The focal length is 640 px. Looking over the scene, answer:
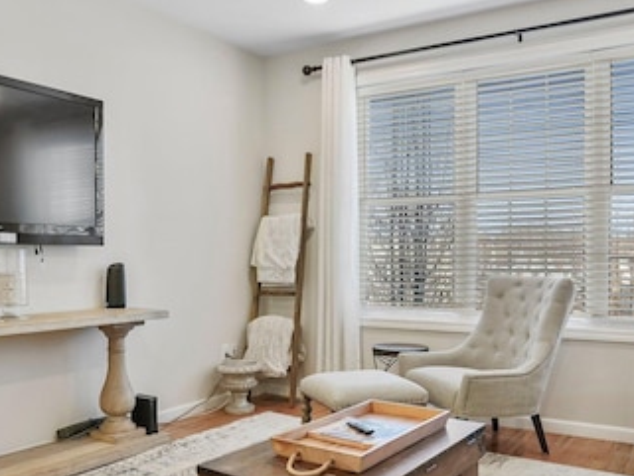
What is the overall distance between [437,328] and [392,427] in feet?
7.30

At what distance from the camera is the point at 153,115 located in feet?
13.4

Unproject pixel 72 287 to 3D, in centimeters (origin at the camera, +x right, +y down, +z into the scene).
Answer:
(-136, 28, 355)

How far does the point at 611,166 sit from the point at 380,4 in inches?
67.4

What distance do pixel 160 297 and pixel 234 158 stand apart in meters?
1.22

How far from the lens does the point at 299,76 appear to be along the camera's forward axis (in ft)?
16.1

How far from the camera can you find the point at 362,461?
1.76 m

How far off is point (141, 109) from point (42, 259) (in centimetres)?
115

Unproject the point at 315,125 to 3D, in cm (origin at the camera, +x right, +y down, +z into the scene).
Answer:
(-2, -83, 482)

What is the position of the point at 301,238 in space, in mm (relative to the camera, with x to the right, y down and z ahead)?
(-118, 4, 4720)

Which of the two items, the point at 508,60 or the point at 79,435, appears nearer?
the point at 79,435

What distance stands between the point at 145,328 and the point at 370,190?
1860 millimetres

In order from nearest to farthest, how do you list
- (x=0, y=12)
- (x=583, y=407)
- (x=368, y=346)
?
(x=0, y=12)
(x=583, y=407)
(x=368, y=346)

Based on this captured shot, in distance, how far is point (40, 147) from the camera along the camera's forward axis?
10.7ft

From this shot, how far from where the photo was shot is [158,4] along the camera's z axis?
401 centimetres

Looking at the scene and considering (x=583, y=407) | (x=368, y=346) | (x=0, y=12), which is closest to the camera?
(x=0, y=12)

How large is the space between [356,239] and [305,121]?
1.02 metres

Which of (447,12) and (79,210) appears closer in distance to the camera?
(79,210)

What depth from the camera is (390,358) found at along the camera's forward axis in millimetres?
4275

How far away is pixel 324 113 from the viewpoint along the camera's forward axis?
4602 mm

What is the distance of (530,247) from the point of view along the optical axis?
4095mm

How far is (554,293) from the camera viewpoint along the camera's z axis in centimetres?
347
